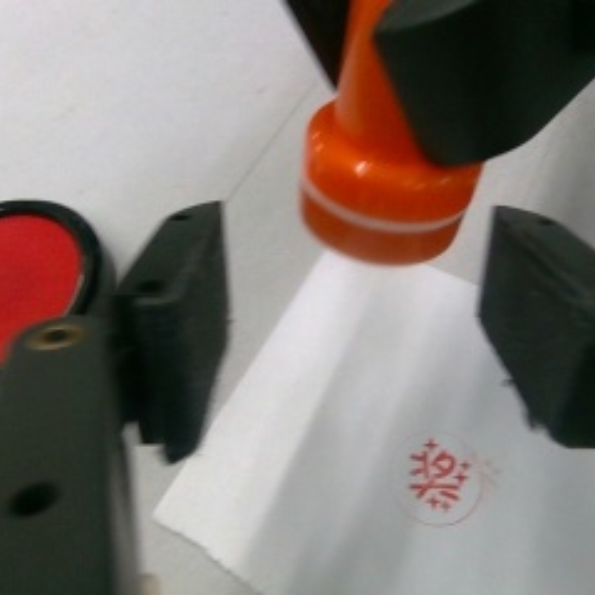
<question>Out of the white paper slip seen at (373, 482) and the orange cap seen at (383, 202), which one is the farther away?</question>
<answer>the white paper slip</answer>
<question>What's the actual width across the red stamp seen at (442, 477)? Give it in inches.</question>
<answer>0.8 in</answer>
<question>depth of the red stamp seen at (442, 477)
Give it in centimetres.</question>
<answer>13.9 cm</answer>
